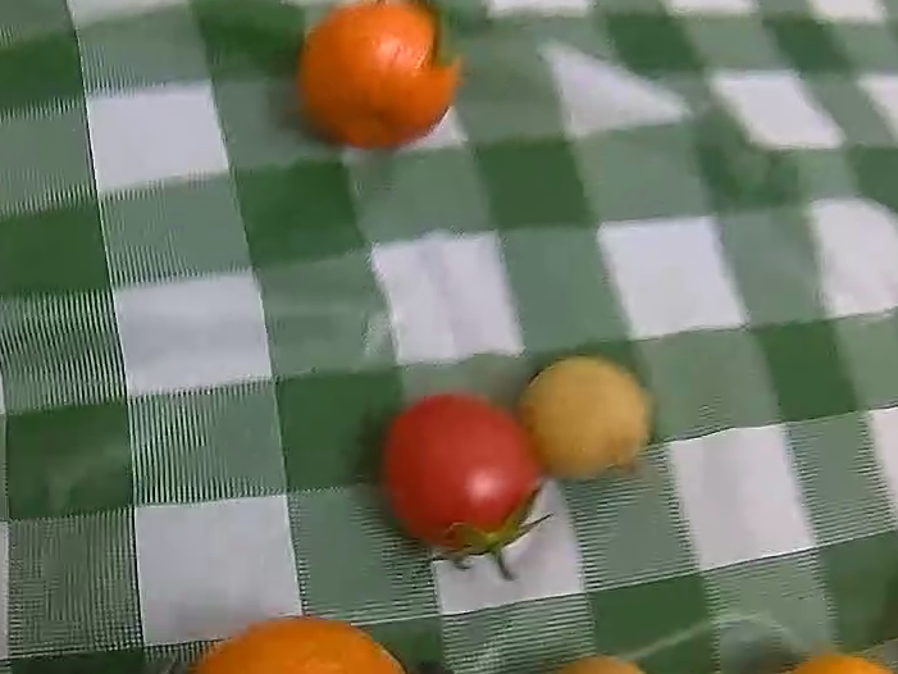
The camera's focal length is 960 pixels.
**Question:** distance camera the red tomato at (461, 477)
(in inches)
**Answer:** 6.9 inches.

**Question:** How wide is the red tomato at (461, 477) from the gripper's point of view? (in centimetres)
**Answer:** 3.0 centimetres.

